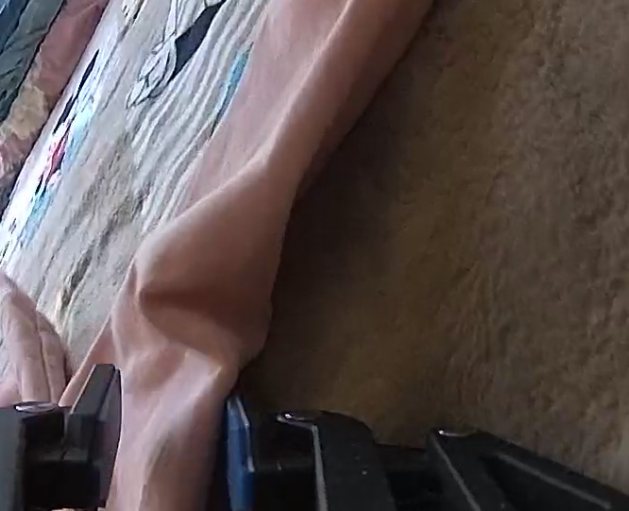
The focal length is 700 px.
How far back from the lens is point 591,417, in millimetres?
78 millimetres
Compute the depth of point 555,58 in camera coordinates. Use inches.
4.2 inches
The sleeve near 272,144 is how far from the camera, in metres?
0.125 metres
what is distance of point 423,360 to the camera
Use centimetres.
10.9 centimetres
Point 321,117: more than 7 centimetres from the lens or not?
yes
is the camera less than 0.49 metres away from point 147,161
yes
